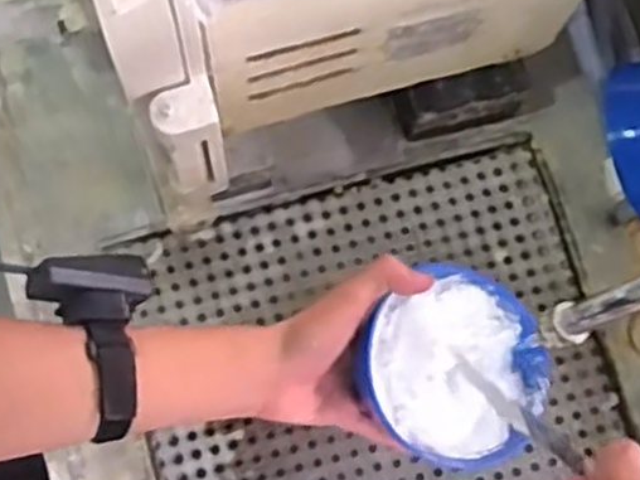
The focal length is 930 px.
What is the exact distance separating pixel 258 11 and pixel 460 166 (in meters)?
0.321

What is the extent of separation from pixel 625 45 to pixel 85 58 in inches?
19.12

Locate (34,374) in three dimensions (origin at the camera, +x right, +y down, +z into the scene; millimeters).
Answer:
(-155, 73, 490)

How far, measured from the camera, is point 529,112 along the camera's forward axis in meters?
0.856

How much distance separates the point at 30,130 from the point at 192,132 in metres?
0.341

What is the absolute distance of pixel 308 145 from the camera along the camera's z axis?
82.2 centimetres

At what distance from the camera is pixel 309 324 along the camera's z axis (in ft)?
1.874

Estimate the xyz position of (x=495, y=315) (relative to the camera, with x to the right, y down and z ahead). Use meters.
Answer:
(0.116, 0.051, 0.623)

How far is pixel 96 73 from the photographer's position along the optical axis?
0.834 m

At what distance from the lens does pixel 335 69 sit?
0.678 m

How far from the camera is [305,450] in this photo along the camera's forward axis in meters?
0.770

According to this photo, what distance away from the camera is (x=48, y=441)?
501 mm

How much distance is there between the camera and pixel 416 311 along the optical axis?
60.7 cm

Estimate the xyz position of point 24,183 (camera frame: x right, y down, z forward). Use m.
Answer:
(-0.264, -0.051, 0.816)

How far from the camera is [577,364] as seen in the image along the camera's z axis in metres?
0.806

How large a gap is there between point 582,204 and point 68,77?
0.470 meters

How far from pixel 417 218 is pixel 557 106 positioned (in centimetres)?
16.6
